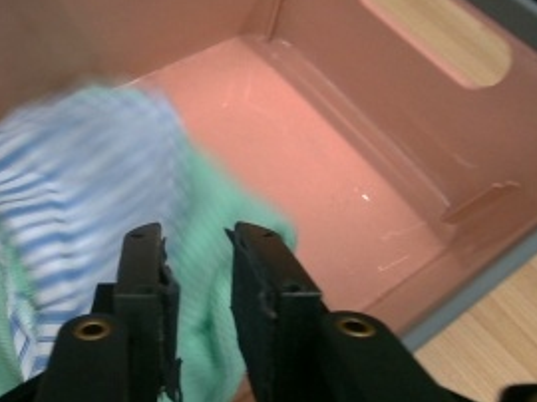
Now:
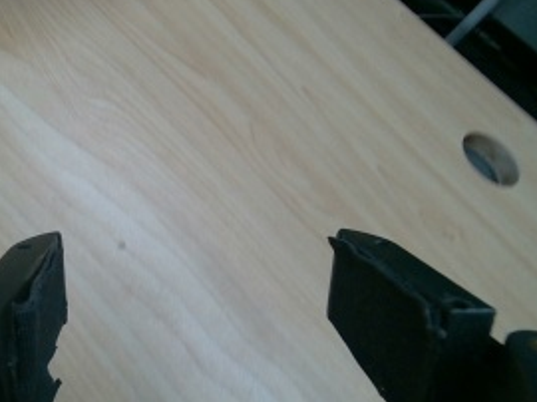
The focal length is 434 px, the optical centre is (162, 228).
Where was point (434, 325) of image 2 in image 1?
on the gripper
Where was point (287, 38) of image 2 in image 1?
out of view
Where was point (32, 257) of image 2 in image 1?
on the gripper
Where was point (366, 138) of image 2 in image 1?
out of view
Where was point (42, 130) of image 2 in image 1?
out of view
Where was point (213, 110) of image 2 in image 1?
out of view
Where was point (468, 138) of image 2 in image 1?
out of view
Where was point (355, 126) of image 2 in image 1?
out of view
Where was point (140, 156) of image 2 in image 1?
out of view
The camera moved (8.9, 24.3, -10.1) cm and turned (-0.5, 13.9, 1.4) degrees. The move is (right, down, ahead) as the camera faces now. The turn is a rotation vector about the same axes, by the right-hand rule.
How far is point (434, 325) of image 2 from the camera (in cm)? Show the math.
Match in image 1: it moves with the camera, so can't triangulate
Estimated depth ≈ 6.8 cm
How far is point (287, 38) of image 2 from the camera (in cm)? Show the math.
Match in image 1: out of view, so can't triangulate
Estimated depth ≈ 32.7 cm
